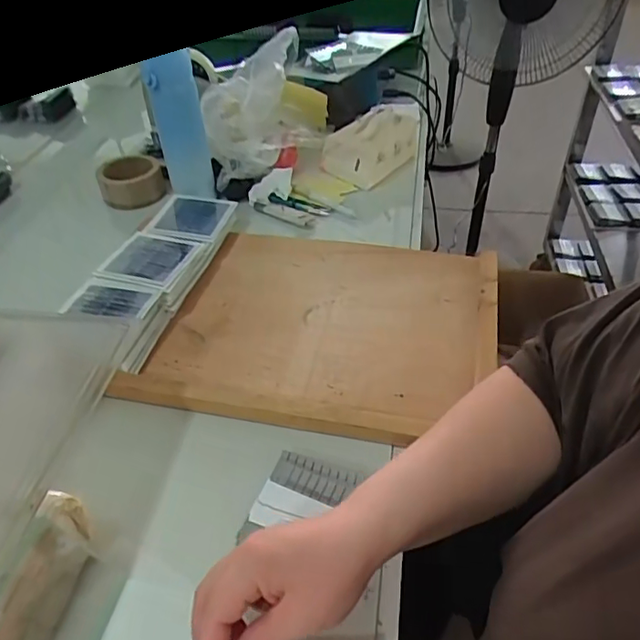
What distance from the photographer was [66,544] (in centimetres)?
40.0

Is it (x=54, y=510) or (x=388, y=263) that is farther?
(x=388, y=263)

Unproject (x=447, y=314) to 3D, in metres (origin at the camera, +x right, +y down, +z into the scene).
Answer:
(0.144, -0.006, 0.624)

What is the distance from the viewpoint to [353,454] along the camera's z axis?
51.9 centimetres

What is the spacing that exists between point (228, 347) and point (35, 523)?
0.875 ft

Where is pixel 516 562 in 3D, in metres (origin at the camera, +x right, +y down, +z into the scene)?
(0.112, 0.138, 0.316)

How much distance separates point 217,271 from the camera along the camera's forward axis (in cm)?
72.7

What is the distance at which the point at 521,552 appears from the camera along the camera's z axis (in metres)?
0.32

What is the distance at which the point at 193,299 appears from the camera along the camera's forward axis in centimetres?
68.1

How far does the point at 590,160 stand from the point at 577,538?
1878 mm

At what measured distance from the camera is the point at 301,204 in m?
0.86

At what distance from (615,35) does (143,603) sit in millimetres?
1644

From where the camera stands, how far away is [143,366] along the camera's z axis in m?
0.60

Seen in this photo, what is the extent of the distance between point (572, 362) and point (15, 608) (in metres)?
0.40

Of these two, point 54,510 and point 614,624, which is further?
point 54,510

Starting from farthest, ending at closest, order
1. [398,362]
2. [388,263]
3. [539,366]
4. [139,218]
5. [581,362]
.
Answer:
[139,218] > [388,263] > [398,362] > [539,366] > [581,362]

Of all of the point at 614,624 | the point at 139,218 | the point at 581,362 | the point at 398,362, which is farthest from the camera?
the point at 139,218

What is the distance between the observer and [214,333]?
24.83 inches

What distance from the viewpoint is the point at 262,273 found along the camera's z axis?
0.73m

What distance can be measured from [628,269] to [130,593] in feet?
4.73

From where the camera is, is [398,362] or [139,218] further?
[139,218]

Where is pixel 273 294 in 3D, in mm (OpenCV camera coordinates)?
(-57, -32, 684)

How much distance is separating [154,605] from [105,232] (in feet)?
2.27
